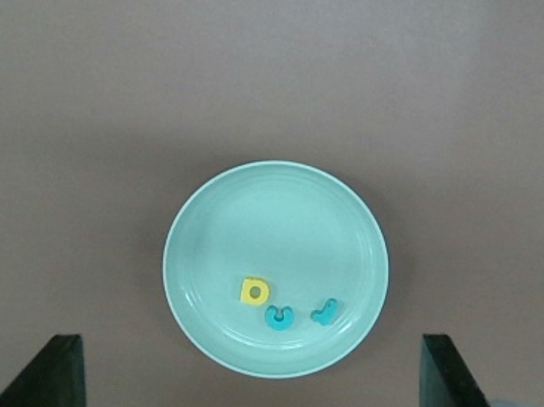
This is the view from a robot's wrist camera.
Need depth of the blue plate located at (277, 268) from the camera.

0.520m

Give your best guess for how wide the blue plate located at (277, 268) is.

0.196m

